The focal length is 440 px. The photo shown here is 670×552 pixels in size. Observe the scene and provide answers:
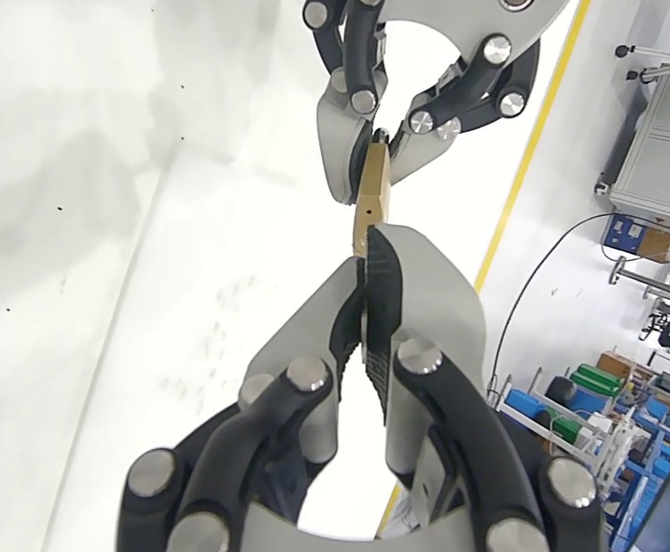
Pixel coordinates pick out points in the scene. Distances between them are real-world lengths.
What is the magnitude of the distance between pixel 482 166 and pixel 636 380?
6.04 meters

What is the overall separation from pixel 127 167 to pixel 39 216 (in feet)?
0.16

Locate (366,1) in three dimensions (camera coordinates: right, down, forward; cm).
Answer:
(1.2, -9.8, 14.7)

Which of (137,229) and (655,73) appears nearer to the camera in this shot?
(137,229)

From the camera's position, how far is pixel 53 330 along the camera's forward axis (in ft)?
0.77

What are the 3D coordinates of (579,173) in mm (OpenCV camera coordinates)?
(1439, -596, 2425)

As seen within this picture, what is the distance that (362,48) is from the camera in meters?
0.16

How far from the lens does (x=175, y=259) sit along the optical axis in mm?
262

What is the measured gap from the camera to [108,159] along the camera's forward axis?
0.22 metres

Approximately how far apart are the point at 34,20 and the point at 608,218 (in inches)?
143.85

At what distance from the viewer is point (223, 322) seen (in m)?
0.30

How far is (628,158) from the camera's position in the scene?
2.66m

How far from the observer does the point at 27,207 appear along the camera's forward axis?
0.20 meters

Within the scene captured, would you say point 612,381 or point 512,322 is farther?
point 612,381

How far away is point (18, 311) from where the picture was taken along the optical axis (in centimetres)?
22.1

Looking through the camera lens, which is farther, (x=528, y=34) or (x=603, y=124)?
(x=603, y=124)

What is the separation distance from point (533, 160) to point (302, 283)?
79.95 inches
